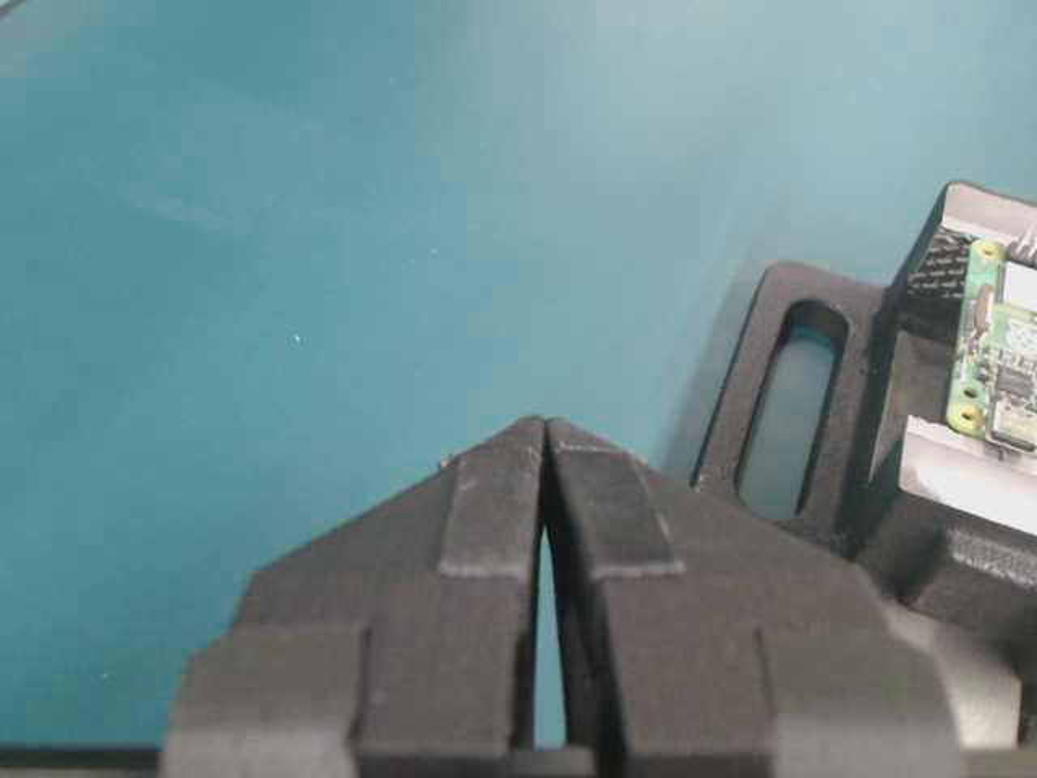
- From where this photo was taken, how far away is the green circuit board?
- 0.206 metres
